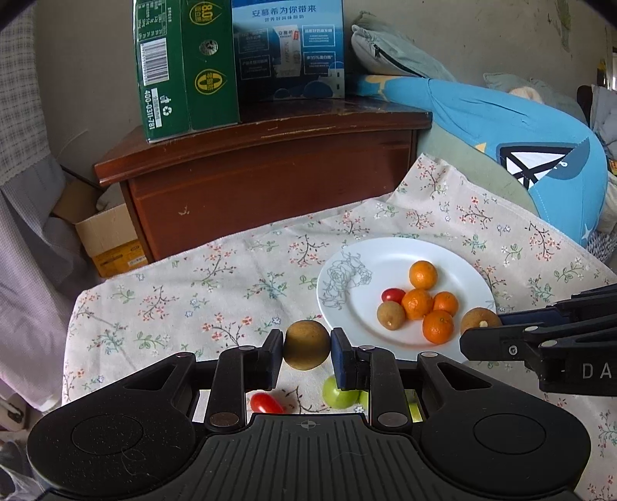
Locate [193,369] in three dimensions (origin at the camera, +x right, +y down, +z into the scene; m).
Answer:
(-0.040, 0.036, 0.089)

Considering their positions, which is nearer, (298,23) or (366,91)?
(298,23)

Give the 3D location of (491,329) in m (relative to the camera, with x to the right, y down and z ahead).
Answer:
(0.096, 0.034, 0.126)

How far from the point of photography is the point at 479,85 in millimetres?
788

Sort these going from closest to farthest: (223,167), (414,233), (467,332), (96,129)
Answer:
(467,332) < (223,167) < (414,233) < (96,129)

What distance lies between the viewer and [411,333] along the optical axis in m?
0.27

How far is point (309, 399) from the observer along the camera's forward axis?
224 millimetres

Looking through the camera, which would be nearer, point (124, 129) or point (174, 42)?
point (174, 42)

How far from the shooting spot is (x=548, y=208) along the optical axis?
0.26m

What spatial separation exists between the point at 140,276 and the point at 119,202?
292mm

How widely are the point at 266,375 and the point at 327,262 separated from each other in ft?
0.80

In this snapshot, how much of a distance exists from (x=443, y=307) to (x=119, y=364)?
13.43 inches

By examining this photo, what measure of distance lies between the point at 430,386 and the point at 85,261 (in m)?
0.58

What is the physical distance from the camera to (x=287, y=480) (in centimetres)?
4.2

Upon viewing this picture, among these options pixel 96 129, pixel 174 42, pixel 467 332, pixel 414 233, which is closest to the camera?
pixel 467 332

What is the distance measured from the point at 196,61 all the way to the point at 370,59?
14.65 inches

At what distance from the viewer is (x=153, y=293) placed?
0.33 m

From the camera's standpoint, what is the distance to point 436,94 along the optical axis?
0.37m

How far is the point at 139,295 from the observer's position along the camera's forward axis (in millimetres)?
324

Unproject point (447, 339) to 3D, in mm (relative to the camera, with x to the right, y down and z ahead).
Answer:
(132, 71, 246)

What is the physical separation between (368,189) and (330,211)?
0.08 metres

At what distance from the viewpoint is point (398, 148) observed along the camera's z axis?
431 mm

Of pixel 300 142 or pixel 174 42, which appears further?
pixel 300 142
